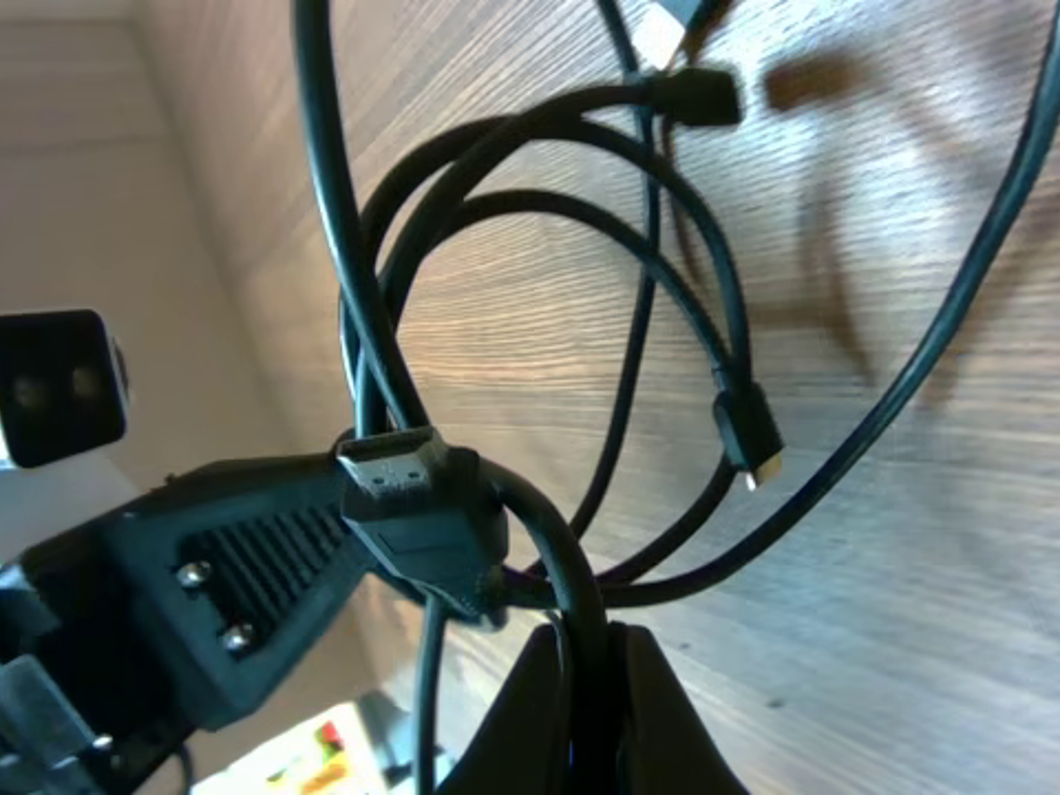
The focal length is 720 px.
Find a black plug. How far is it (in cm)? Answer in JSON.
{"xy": [696, 91], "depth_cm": 18.8}
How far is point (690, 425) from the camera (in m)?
0.256
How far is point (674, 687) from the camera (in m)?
0.073
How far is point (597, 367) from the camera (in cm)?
28.8
